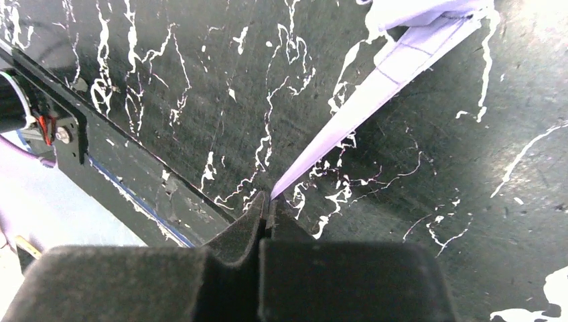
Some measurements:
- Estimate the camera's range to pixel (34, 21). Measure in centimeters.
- Roughly 27.3 cm
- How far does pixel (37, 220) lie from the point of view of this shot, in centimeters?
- Roughly 49.9 cm
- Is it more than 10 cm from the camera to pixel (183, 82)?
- Yes
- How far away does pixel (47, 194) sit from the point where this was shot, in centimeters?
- Roughly 43.0 cm
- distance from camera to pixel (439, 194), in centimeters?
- Roughly 15.3 cm
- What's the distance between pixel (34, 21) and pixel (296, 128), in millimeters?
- Roughly 285 mm
